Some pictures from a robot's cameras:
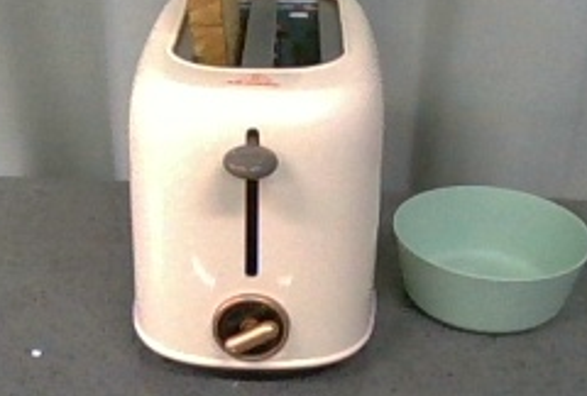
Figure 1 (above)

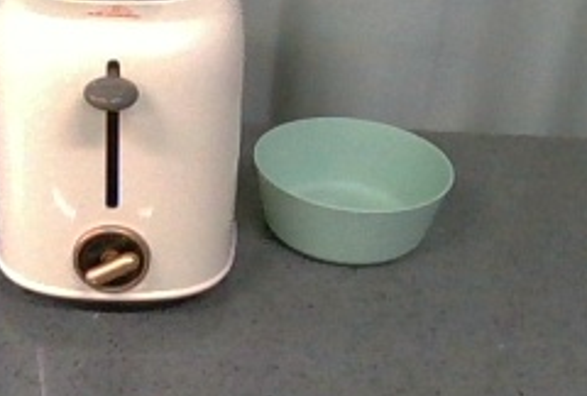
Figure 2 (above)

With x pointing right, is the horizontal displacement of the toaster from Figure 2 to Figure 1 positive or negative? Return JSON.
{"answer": "positive"}
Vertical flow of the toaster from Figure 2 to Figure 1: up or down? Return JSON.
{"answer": "down"}
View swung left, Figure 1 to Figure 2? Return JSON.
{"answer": "no"}
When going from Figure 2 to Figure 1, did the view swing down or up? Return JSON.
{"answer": "up"}
